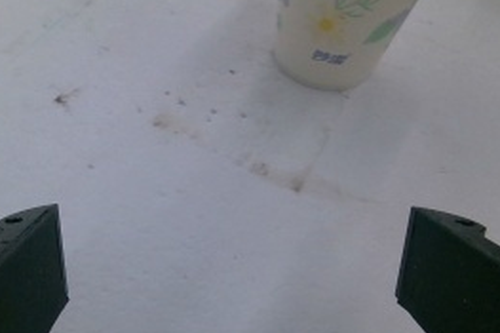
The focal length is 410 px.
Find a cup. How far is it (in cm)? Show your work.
Location: (337, 27)
Opposite edges: (276, 41), (390, 41)
Span in pixels = 390 − 276 = 114 px
Physical span ≈ 5.1 cm
Depth = focal length × physical span / span in pixels = 410 × 5.1 / 114 = 18.3 cm
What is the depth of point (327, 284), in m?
0.158
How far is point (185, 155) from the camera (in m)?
0.186
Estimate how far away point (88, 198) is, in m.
0.175
